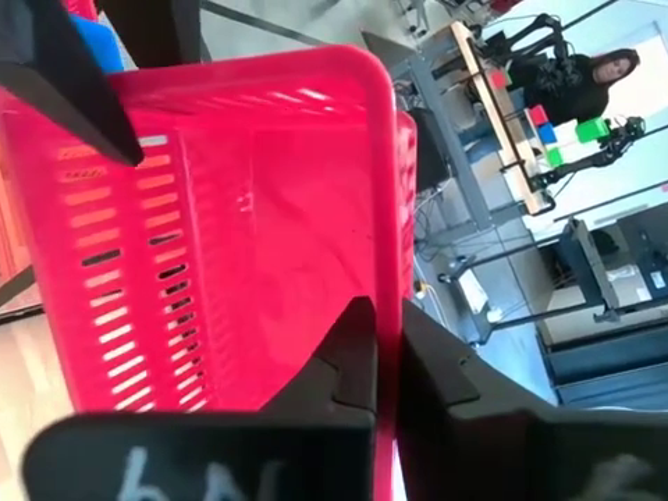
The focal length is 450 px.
The nearer to the camera, of the point at (468, 377) and the point at (432, 304), is the point at (468, 377).
The point at (452, 228) sits 3.19 m from the camera.
From the viewpoint of this photo, the person at pixel (589, 75) is 2.80 m away.
